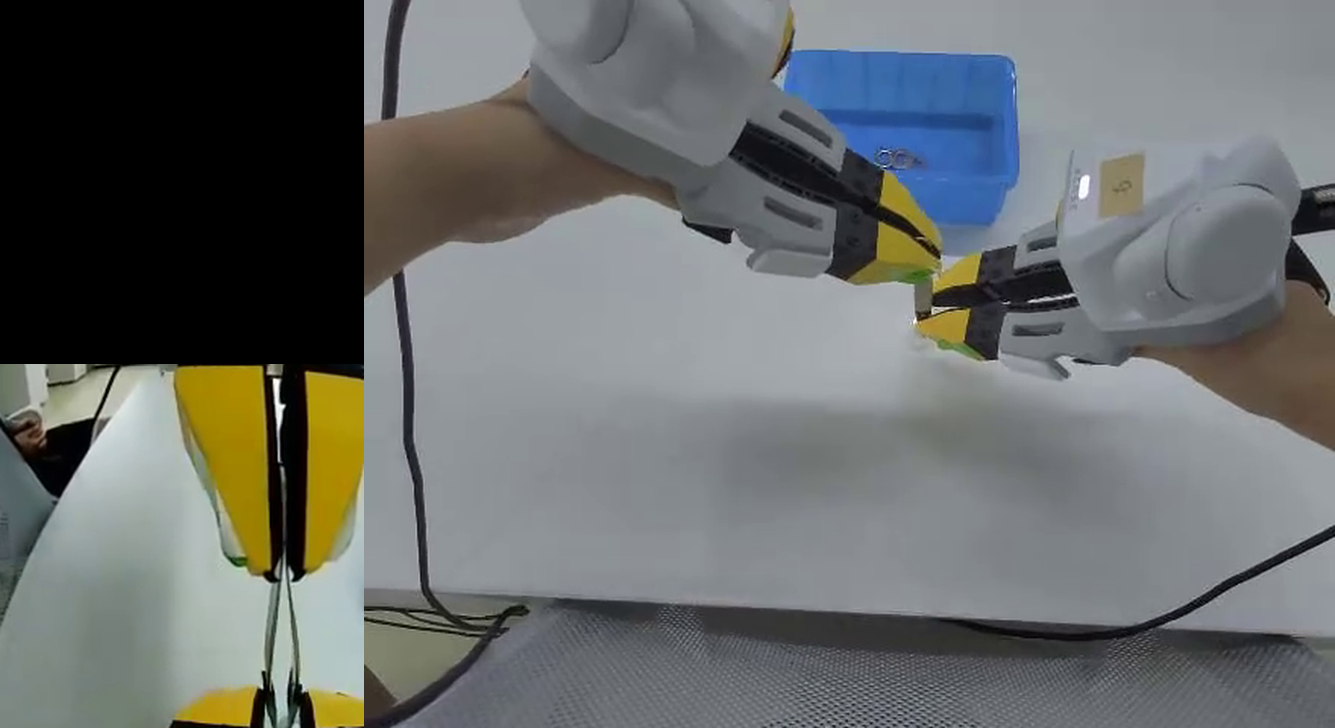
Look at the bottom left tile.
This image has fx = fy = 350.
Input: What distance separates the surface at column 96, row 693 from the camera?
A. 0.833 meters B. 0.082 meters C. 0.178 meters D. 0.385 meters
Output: C. 0.178 meters
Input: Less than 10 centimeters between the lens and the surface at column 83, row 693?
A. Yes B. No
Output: B. No
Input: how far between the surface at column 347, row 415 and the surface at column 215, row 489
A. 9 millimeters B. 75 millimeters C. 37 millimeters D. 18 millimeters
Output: C. 37 millimeters
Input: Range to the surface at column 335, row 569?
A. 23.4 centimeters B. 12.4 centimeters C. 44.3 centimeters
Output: A. 23.4 centimeters
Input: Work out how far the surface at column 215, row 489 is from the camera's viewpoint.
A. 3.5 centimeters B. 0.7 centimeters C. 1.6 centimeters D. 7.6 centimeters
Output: D. 7.6 centimeters
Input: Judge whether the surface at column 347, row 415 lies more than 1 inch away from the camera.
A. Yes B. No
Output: A. Yes
